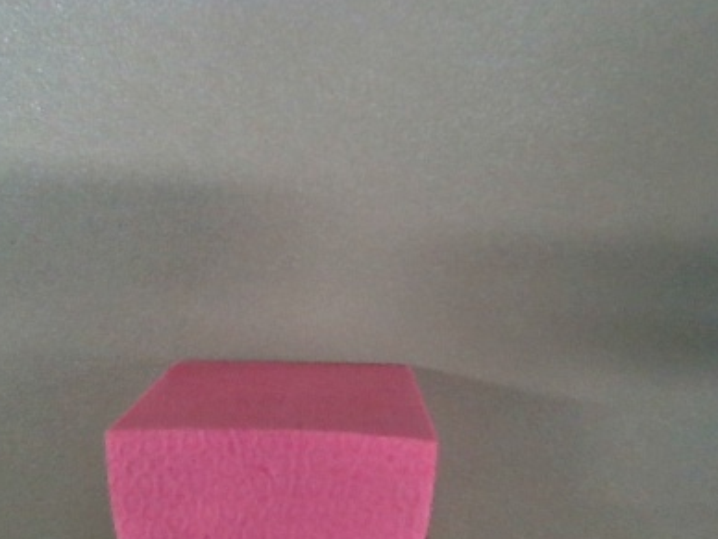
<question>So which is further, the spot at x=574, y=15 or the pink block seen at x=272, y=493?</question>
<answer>The spot at x=574, y=15</answer>
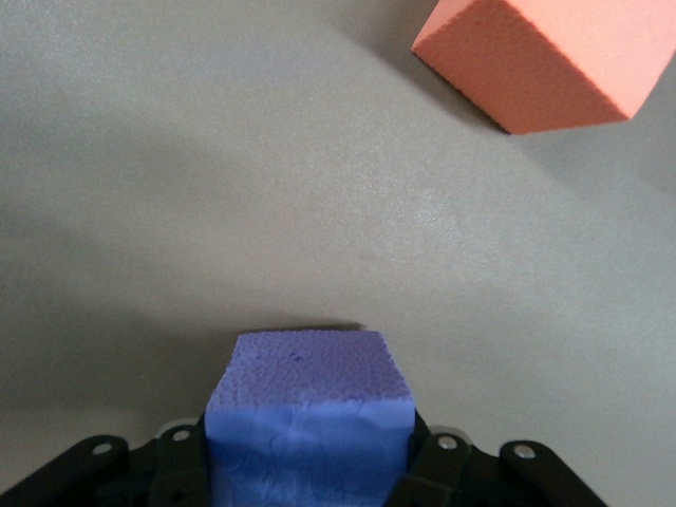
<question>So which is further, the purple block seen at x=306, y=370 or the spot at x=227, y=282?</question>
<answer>The spot at x=227, y=282</answer>
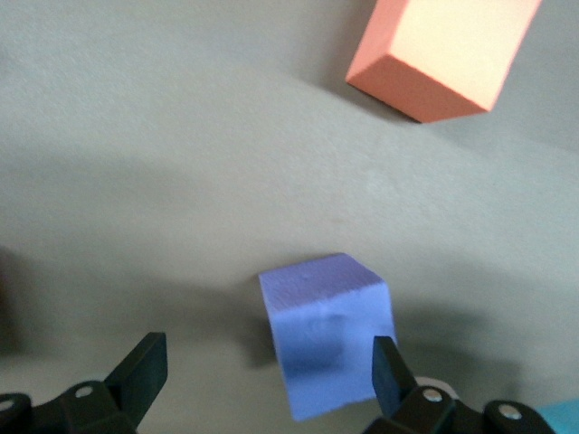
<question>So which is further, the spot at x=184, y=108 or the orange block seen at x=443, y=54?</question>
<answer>The spot at x=184, y=108</answer>
